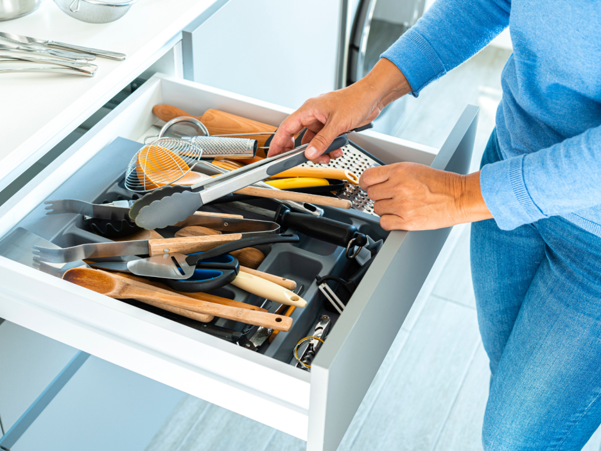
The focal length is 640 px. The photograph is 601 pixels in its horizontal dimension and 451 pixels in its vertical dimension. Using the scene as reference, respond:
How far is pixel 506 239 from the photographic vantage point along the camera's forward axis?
0.95 meters

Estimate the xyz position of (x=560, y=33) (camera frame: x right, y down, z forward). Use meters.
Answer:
(0.28, -0.21, 0.71)

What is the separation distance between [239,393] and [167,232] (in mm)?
275

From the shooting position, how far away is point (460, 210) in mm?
755

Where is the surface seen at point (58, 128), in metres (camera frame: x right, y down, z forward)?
(-0.33, -0.13, 0.87)

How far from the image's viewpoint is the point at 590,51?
69cm

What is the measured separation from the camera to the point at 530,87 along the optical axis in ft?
2.60

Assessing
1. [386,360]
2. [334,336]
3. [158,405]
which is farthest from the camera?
[386,360]

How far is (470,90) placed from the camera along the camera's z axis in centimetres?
274

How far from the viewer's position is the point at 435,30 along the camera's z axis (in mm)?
946

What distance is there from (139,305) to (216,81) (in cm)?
63

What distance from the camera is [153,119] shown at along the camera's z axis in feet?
3.71

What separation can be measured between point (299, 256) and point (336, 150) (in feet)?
0.54

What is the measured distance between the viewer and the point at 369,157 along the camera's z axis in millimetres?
1009

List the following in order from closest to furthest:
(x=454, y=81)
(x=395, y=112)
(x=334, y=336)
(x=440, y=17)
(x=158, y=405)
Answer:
(x=334, y=336)
(x=440, y=17)
(x=158, y=405)
(x=395, y=112)
(x=454, y=81)

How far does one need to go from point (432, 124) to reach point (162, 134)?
5.32 feet

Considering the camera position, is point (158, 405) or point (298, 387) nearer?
point (298, 387)

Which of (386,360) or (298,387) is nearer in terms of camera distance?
(298,387)

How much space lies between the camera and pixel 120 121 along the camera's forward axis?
3.37 ft

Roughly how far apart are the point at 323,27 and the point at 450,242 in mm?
753

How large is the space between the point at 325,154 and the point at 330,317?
236mm

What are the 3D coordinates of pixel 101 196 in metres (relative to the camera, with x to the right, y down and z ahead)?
(-0.29, -0.04, 0.93)

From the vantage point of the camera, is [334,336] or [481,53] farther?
[481,53]
